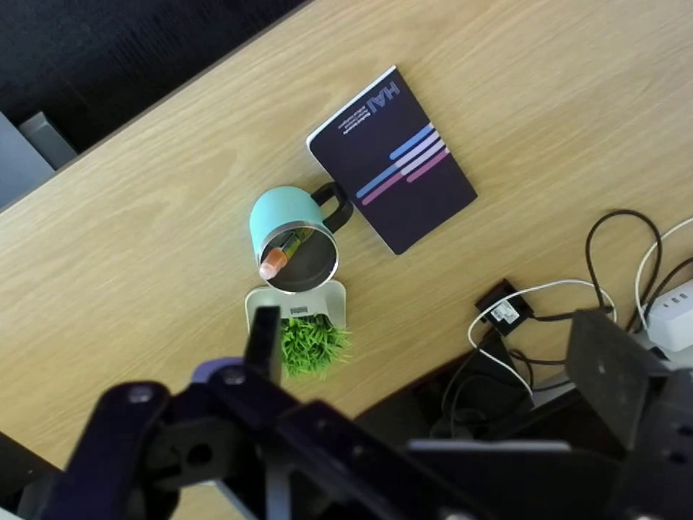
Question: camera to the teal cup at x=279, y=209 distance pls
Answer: around 593 millimeters

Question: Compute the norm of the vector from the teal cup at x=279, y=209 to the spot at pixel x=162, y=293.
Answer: around 218 millimeters

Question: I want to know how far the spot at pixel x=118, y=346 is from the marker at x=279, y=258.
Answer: around 310 millimeters

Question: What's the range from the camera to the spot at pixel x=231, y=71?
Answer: around 566 millimeters

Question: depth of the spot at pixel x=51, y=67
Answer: around 1166 millimeters

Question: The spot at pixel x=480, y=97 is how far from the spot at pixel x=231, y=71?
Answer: around 296 millimeters

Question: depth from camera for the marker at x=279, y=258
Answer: around 567 millimeters

